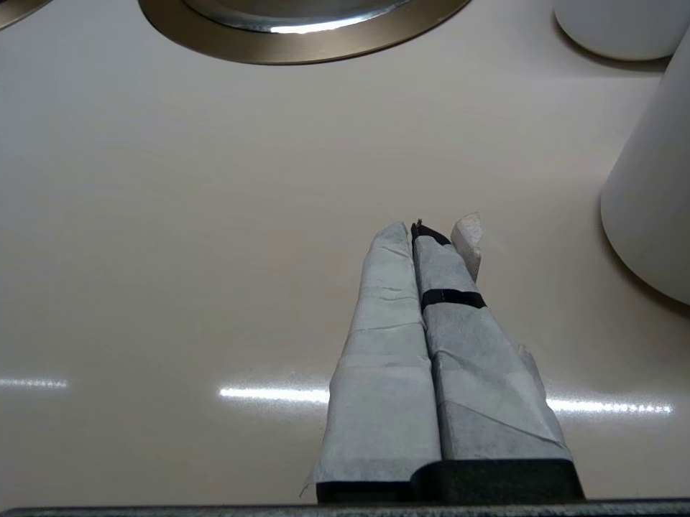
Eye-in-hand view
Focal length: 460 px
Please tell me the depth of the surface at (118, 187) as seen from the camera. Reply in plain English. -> The distance between the lens and the surface at (118, 187) is 226 mm.
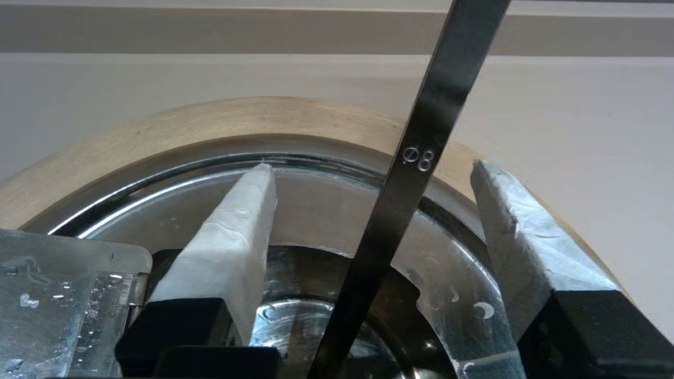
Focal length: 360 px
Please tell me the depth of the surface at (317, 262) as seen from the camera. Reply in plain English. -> The distance between the lens and the surface at (317, 262) is 158 mm.
